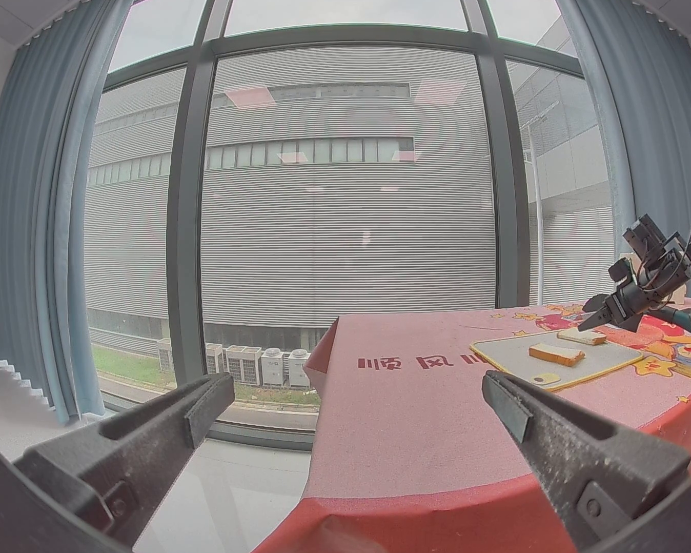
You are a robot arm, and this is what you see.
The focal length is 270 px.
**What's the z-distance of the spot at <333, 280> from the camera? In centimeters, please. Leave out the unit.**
116.7

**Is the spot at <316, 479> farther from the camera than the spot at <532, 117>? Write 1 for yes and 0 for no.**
0

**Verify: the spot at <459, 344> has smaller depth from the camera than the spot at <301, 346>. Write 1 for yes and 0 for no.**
1

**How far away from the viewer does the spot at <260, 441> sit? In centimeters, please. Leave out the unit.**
117.8

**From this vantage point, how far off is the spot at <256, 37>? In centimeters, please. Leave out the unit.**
99.7

